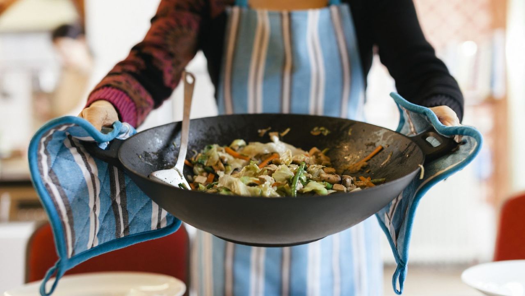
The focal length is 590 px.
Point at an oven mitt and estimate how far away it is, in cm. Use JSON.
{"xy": [418, 187], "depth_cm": 68.5}
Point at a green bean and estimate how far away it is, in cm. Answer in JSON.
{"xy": [296, 179], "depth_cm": 68.7}
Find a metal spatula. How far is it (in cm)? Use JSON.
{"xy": [177, 170], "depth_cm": 77.5}
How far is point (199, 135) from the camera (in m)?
0.86
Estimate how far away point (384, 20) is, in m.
1.03
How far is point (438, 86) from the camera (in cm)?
85.8
